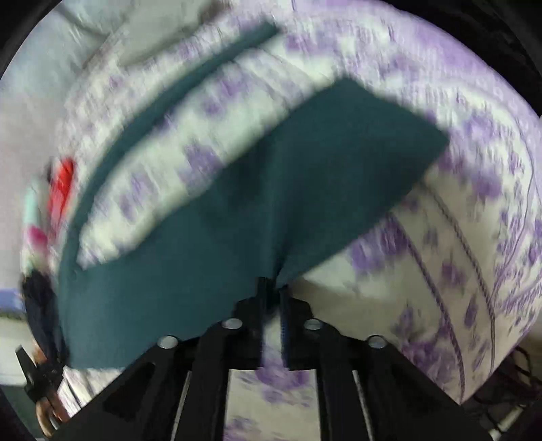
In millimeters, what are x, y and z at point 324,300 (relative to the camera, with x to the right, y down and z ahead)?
(31, 41, 116)

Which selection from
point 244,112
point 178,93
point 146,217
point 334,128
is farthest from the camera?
point 178,93

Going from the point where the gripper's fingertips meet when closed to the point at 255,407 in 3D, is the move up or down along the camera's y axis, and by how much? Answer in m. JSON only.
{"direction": "down", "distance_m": 0.098}

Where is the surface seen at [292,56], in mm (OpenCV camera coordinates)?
(22, -186, 164)

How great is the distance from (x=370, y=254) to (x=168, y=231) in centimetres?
16.2

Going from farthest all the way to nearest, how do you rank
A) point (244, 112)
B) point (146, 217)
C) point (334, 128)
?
point (146, 217) > point (244, 112) > point (334, 128)

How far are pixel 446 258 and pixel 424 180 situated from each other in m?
0.052

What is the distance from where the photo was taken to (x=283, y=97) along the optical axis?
15.8 centimetres

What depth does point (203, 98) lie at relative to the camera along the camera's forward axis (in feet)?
0.652

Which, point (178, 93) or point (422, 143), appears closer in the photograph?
point (422, 143)

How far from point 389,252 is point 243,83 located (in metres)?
0.208

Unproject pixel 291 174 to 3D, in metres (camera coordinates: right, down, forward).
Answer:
(0.013, -0.036, 0.131)

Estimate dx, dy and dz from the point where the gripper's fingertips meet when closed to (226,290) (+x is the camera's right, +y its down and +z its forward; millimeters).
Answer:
(-32, 5, 8)

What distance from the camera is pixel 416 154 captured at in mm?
108

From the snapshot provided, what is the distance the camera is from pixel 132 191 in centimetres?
21.5

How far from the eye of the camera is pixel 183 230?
0.527 feet

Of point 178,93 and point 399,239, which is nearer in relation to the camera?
point 399,239

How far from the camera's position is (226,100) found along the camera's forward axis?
0.182 m

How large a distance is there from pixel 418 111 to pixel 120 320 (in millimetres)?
359

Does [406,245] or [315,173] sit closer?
[406,245]

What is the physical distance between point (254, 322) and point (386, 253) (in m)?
0.084

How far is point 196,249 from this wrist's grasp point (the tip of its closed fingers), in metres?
0.066

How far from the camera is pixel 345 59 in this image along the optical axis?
139 mm

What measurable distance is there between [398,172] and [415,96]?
8.1 cm

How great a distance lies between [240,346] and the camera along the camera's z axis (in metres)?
0.070

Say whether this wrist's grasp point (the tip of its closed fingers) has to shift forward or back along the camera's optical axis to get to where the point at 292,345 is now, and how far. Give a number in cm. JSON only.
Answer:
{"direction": "back", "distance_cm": 6.0}

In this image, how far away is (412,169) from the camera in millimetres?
108
